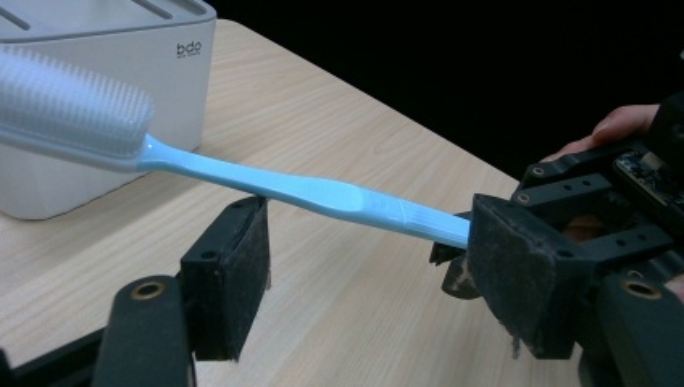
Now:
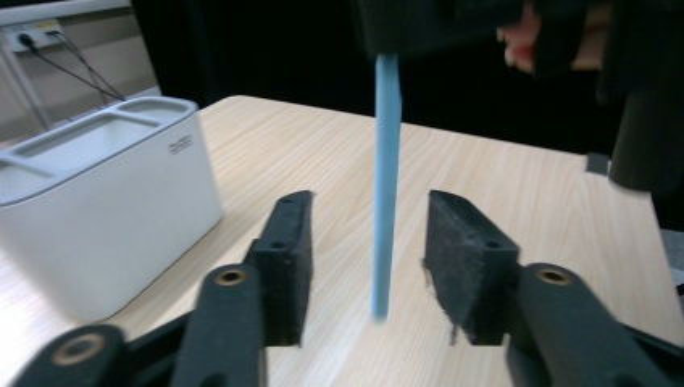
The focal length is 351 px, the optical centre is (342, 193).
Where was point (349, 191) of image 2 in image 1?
[336, 161]
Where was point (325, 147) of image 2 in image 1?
[319, 109]
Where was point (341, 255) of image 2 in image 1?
[320, 223]
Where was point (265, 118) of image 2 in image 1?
[261, 56]
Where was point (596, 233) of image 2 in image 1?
hidden
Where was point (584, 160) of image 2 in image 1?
hidden
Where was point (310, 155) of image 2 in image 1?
[303, 112]
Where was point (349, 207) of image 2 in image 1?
[334, 177]
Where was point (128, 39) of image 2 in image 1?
out of view
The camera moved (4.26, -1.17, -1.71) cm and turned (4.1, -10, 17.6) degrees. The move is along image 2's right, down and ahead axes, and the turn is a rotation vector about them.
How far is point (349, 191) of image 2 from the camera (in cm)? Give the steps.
In image 1: (336, 161)
Lens distortion: small
Corrected for the turn = (336, 161) rotated by (-4.1, 10, -17.6) degrees = (391, 180)
Parallax in x = 391 - 349 = 42 px
Pixels from centre = 391 - 342 = 49 px
Depth = (focal length × move right - pixels from centre × move ahead) / parallax = (351 × 4.26 - 49 × (-1.71)) / 42 = (1495.26 - (-83.79)) / 42 = 1579.05 / 42 = 37.6 cm
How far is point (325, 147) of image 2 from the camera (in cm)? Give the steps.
In image 1: (319, 109)
Lens distortion: small
Corrected for the turn = (319, 109) rotated by (-4.1, 10, -17.6) degrees = (359, 136)
Parallax in x = 359 - 325 = 34 px
Pixels from centre = 359 - 342 = 17 px
Depth = (focal length × move right - pixels from centre × move ahead) / parallax = (351 × 4.26 - 17 × (-1.71)) / 34 = (1495.26 - (-29.07)) / 34 = 1524.33 / 34 = 44.8 cm
